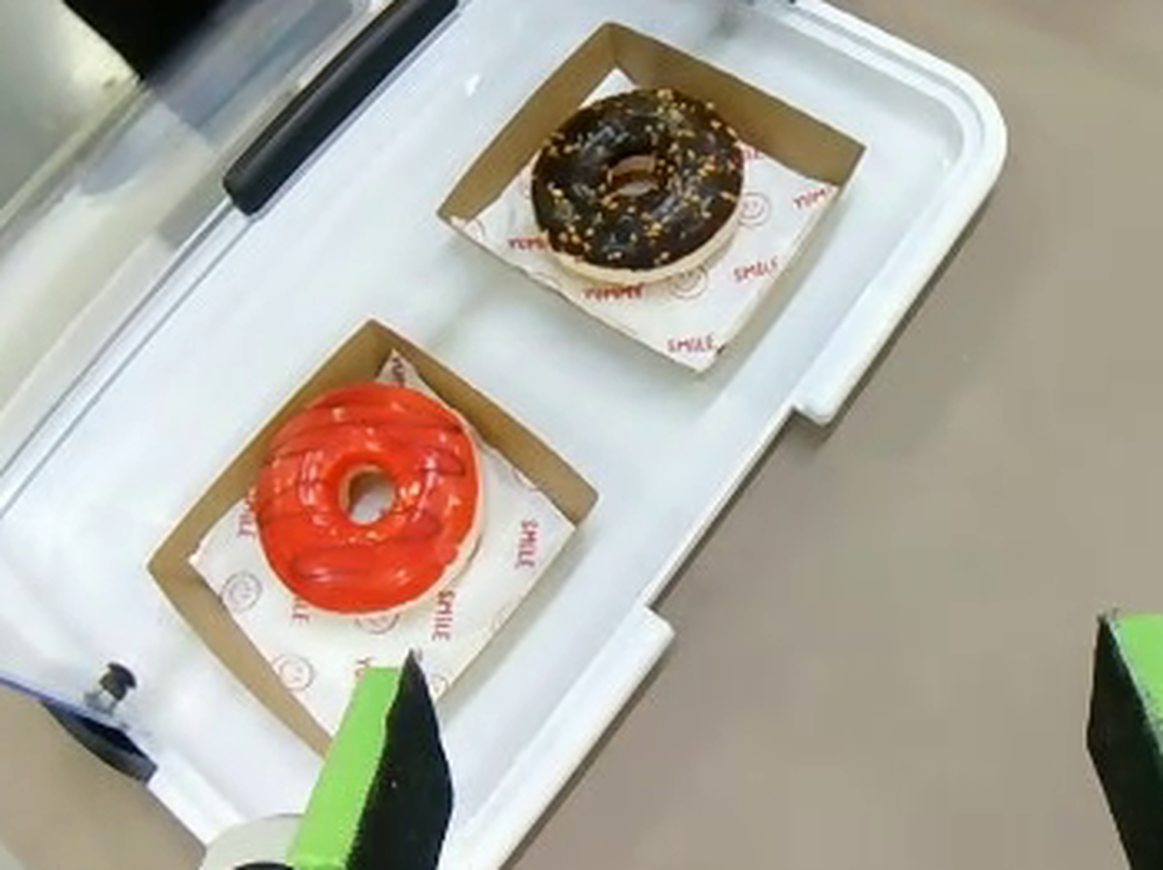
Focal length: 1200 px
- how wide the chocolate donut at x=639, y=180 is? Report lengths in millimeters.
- approximately 91 mm
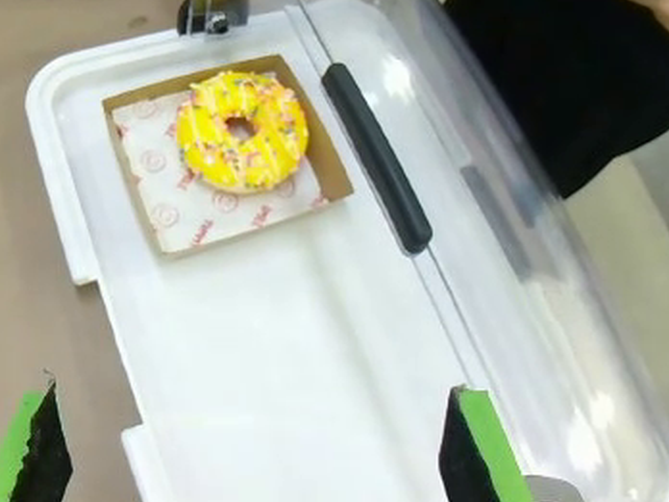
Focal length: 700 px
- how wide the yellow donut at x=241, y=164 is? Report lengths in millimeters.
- approximately 91 mm
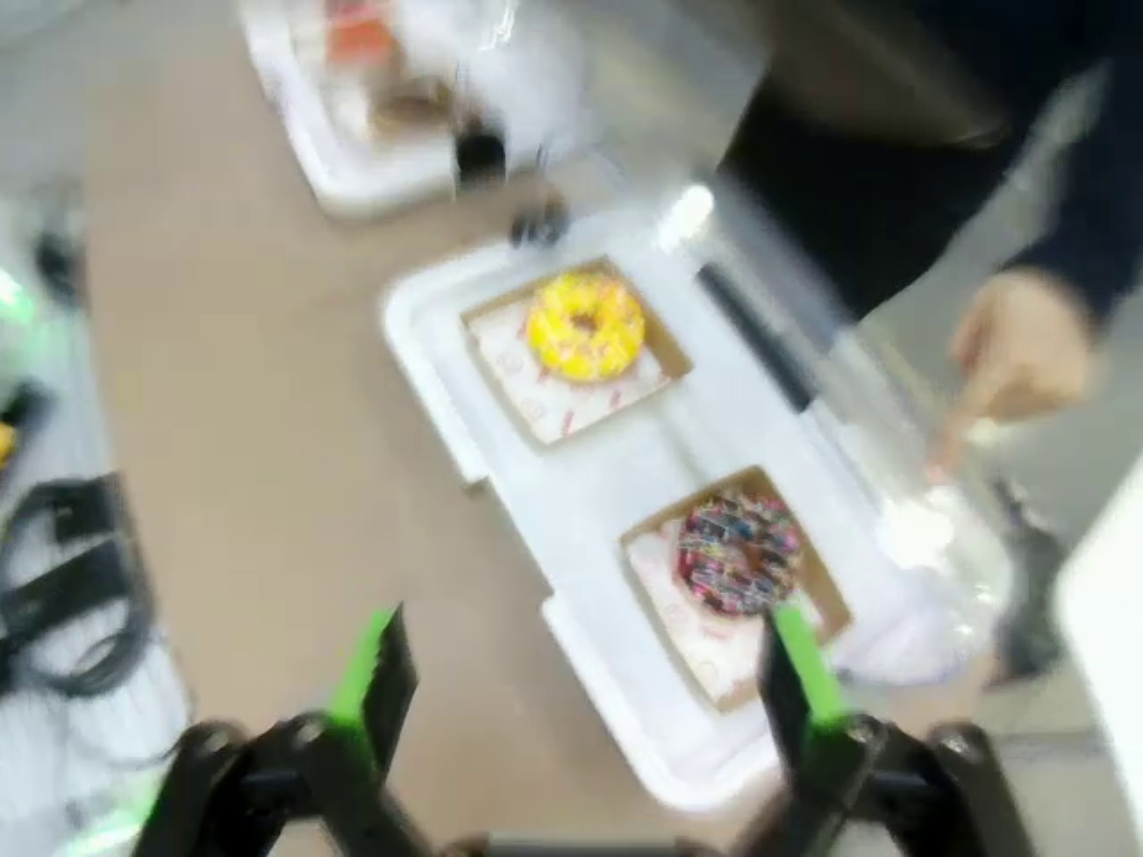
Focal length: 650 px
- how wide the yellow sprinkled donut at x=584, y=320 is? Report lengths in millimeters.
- approximately 93 mm
